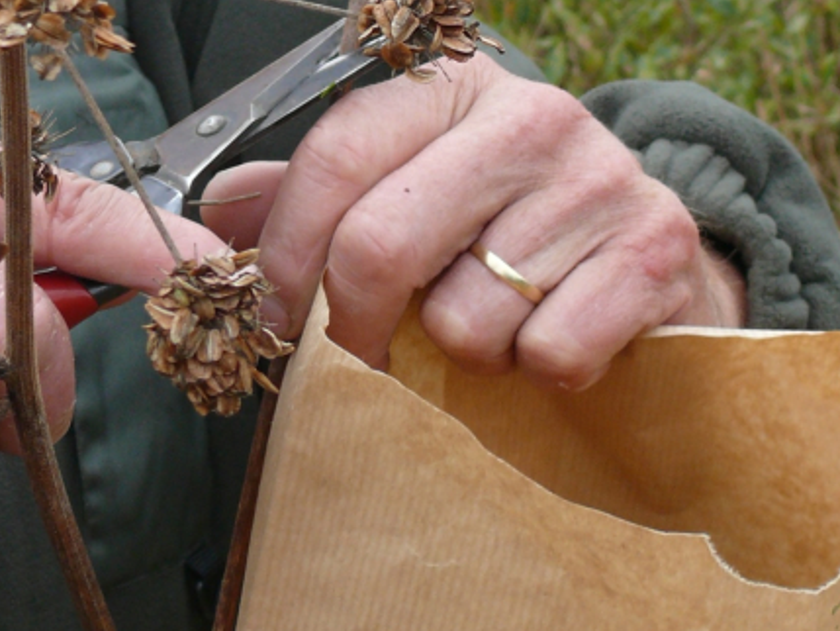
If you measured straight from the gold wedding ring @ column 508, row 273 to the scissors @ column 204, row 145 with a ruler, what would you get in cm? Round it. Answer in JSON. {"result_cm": 8}
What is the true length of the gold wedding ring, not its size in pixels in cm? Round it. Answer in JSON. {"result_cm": 2}
